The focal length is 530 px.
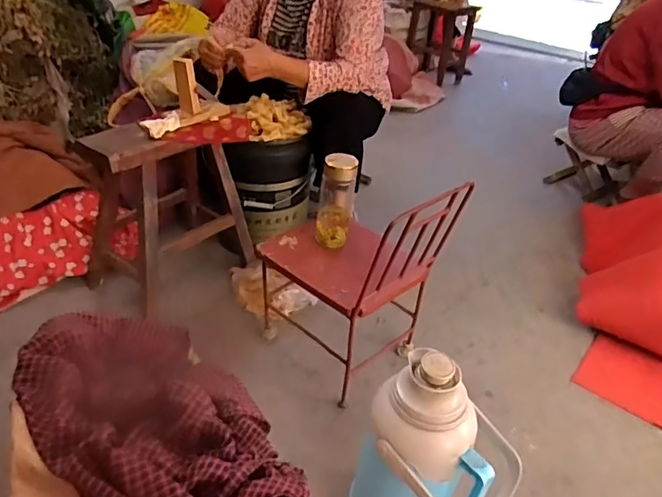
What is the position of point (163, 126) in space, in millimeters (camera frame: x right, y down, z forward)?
(-360, -262, 1138)

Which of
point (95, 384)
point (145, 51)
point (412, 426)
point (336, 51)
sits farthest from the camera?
point (145, 51)

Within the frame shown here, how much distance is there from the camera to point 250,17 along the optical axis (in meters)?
1.46

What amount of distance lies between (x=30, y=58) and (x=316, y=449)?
5.025 feet

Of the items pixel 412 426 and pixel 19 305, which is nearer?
pixel 412 426

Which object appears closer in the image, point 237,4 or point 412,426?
point 412,426

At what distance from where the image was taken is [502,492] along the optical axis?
2.566 ft

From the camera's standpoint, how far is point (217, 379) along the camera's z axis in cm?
73.3

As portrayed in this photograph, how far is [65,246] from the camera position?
134.0cm

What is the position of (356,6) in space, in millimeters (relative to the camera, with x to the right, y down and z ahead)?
(63, -597, 1305)

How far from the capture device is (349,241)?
116.6 cm

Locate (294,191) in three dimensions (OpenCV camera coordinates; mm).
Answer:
(-98, -155, 1436)

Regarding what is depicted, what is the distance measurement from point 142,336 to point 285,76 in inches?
29.31

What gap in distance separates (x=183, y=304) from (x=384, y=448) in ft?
2.38

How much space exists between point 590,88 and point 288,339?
4.531 ft

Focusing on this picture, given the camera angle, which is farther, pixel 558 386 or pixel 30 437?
pixel 558 386

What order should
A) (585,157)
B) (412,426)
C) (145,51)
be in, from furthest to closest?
(585,157) → (145,51) → (412,426)

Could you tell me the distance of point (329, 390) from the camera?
1.15 m

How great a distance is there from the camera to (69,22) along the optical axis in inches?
71.13

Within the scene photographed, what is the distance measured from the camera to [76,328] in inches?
28.11

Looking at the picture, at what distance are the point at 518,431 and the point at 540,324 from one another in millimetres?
346

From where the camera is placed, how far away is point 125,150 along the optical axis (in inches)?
42.97

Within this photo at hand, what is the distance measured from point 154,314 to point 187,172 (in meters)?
0.40
